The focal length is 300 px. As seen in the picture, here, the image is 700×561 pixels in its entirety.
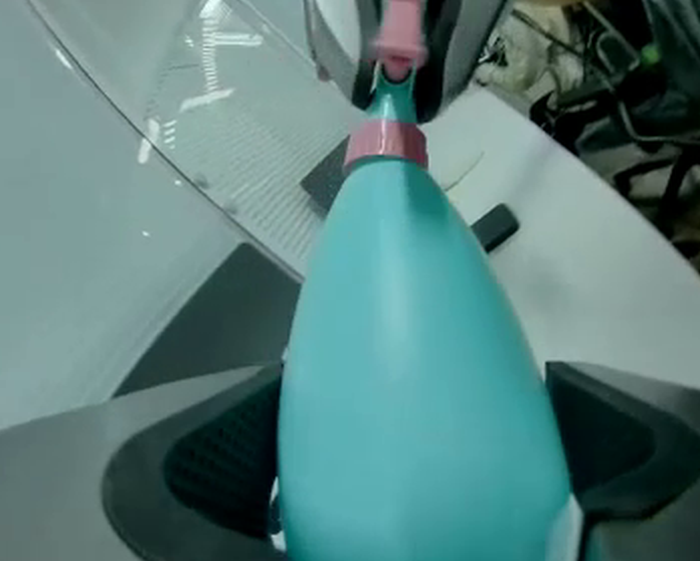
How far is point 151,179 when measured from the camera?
0.618 meters

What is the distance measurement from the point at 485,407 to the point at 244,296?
59.7cm

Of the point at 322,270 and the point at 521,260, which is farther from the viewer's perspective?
the point at 521,260

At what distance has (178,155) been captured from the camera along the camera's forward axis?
68.4 cm

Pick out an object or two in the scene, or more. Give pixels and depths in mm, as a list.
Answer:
- bottle [419, 389]: 72 mm

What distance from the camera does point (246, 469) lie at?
0.088m

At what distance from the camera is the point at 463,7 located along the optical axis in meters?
0.088

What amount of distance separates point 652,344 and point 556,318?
0.091 m

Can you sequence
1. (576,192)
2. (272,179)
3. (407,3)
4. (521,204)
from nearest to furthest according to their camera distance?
(407,3) → (576,192) → (521,204) → (272,179)

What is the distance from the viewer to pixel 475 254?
9.0 cm

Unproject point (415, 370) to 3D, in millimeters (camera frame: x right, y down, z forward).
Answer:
(15, 22, 73)

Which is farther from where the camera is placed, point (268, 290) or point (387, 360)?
point (268, 290)

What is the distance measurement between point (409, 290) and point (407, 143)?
5.7 centimetres

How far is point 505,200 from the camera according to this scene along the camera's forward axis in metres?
0.411

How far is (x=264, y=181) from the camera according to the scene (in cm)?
85.1

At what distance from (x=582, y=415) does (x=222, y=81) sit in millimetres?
1254

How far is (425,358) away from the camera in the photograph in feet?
0.243

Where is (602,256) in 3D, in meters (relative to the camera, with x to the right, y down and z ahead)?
(0.230, -0.013, 0.220)
